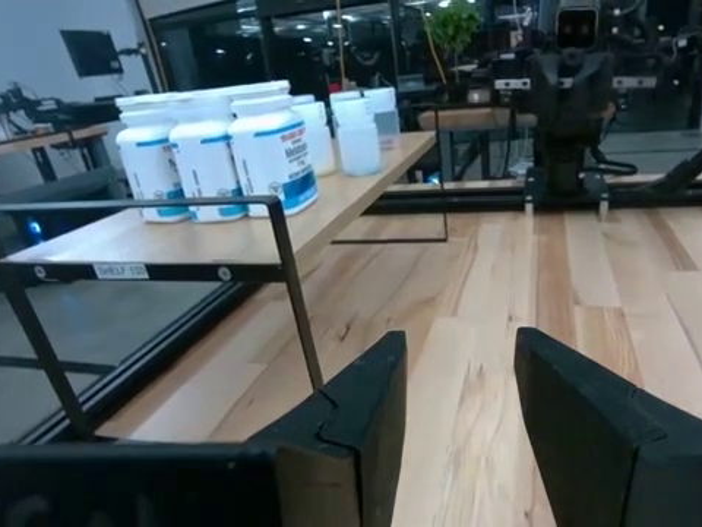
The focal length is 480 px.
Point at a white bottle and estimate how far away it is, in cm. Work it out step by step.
Position in the image: (269, 131)
Endpoints: (235, 163), (309, 149)
Apparent span = √((309 - 235)² + (163 - 149)²) = 75 px
Actual span ≈ 4.6 cm
Distance = focal length · actual span / apparent span = 480 · 4.6 / 75 = 29.4 cm
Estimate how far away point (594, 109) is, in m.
0.498
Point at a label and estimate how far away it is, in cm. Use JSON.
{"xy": [110, 271], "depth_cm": 26.0}
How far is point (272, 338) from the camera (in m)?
0.457
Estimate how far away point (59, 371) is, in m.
0.317
